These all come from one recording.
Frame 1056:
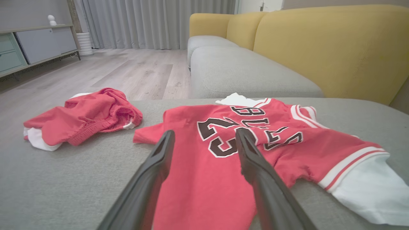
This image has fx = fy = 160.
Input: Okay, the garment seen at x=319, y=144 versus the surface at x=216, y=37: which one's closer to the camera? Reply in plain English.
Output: the garment seen at x=319, y=144
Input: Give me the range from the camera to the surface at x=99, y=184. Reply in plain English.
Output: Around 0.21 metres.
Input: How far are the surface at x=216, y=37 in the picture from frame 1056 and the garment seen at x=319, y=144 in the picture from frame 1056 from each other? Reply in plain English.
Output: Somewhere around 2.43 metres.
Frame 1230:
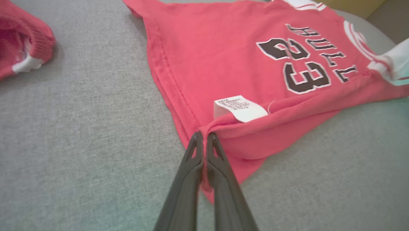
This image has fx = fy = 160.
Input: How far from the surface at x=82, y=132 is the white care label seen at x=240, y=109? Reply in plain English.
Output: Around 0.12 metres.
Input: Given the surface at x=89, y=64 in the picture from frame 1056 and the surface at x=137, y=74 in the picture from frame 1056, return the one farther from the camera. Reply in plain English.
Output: It's the surface at x=89, y=64 in the picture from frame 1056.
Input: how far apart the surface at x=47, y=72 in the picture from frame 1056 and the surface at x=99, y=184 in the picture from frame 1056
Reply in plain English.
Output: My estimate is 2.64 metres.
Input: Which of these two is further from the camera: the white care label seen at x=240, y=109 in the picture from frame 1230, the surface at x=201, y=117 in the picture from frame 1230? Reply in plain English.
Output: That's the surface at x=201, y=117 in the picture from frame 1230.
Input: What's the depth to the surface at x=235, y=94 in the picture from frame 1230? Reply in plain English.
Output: Depth: 0.16 metres.
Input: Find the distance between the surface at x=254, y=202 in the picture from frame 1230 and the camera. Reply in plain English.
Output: Estimated at 0.12 metres.
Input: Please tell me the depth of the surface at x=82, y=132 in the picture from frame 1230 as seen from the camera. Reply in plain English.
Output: 0.12 metres.
